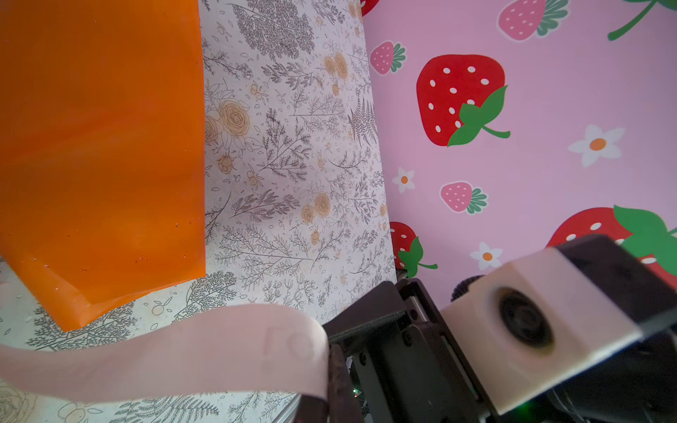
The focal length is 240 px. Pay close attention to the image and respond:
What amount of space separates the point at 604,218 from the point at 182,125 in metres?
0.653

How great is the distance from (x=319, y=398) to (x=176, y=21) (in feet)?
0.917

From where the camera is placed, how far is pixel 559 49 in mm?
405

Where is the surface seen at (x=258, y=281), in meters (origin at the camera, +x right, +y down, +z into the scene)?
(-0.091, 0.072, 0.305)

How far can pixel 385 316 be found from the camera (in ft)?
0.430

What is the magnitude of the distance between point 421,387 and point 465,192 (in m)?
0.512

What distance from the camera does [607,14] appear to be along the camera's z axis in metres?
0.368

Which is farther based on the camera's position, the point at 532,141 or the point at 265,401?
the point at 532,141

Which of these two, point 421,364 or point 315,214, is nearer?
point 421,364

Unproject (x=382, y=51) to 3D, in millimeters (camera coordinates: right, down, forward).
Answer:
(134, -397, 589)

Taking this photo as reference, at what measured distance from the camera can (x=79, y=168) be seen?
155 mm

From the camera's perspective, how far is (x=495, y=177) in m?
0.498

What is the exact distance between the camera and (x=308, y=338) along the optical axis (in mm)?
86

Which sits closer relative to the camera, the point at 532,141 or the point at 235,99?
the point at 235,99

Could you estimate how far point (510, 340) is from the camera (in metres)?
0.095

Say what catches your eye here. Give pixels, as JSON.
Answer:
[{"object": "cream ribbon", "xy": [175, 355]}]

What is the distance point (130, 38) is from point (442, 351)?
299mm

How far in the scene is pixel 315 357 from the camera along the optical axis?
3.20 inches
